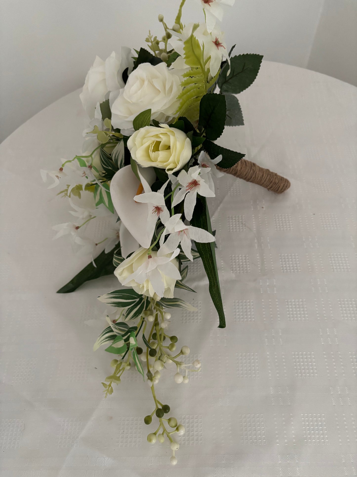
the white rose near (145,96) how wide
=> 90 mm.
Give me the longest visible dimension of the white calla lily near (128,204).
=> 96 mm.
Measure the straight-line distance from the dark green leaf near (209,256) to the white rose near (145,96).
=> 197 mm.
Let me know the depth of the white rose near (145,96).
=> 542 mm.
